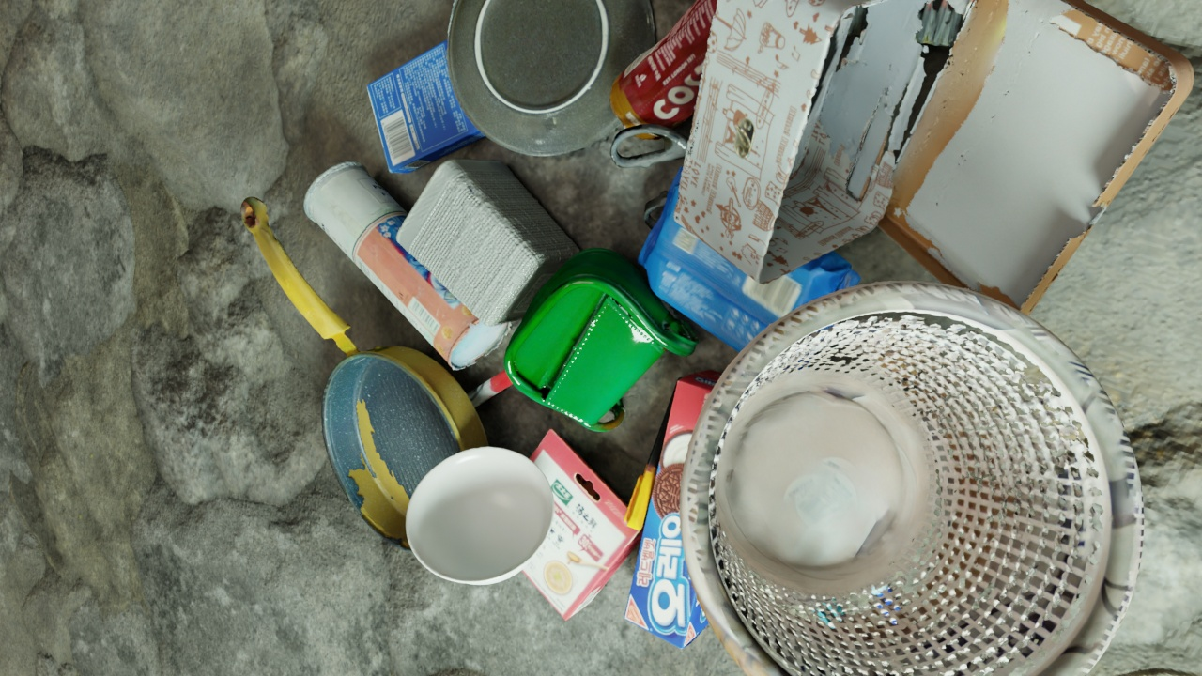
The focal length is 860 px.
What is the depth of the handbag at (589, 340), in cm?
67.6
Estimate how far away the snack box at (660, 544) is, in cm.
66.5
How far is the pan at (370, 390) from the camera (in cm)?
78.4
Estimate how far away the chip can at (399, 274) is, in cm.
77.6
